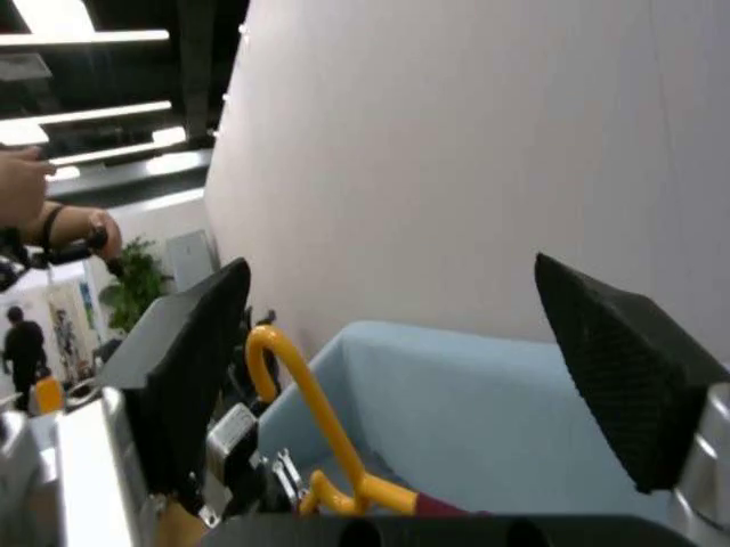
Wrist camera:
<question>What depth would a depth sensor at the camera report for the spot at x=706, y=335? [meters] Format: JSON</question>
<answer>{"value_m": 0.528}</answer>
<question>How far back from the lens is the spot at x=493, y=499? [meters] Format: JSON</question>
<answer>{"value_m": 0.871}</answer>
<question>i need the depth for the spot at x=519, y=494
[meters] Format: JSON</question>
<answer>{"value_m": 0.790}</answer>
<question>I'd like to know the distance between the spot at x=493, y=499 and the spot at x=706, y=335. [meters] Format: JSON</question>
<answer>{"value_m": 0.512}</answer>
